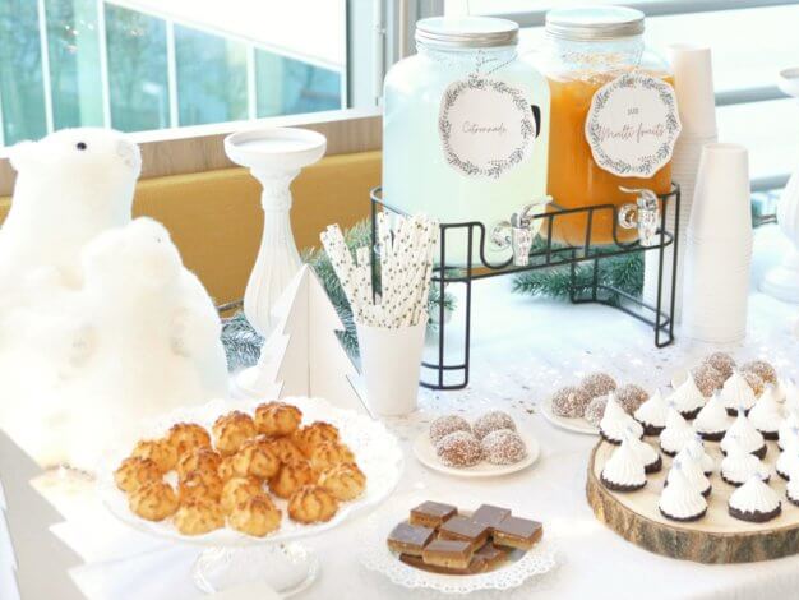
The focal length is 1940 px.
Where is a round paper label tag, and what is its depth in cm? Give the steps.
Position in the image: (633, 125)
Opposite edges: (620, 175), (646, 75)
Span in the image = √((646 - 620)² + (175 - 75)²) = 103 px
Physical span ≈ 11.0 cm
Distance from the camera = focal length × physical span / span in the image = 1940 × 11.0 / 103 = 207.2 cm
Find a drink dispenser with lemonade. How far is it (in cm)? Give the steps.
Position in the image: (466, 129)
Opposite edges: (463, 19), (466, 262)
Span in the image = √((466 - 463)² + (262 - 19)²) = 243 px
Physical span ≈ 25.2 cm
Distance from the camera = focal length × physical span / span in the image = 1940 × 25.2 / 243 = 201.2 cm
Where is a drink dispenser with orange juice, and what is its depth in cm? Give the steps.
Position in the image: (605, 116)
Opposite edges: (603, 7), (608, 241)
Span in the image = √((608 - 603)² + (241 - 7)²) = 234 px
Physical span ≈ 25.2 cm
Distance from the camera = focal length × physical span / span in the image = 1940 × 25.2 / 234 = 208.9 cm
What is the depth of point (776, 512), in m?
1.724
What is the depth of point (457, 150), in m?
1.979
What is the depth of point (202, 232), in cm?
247.5
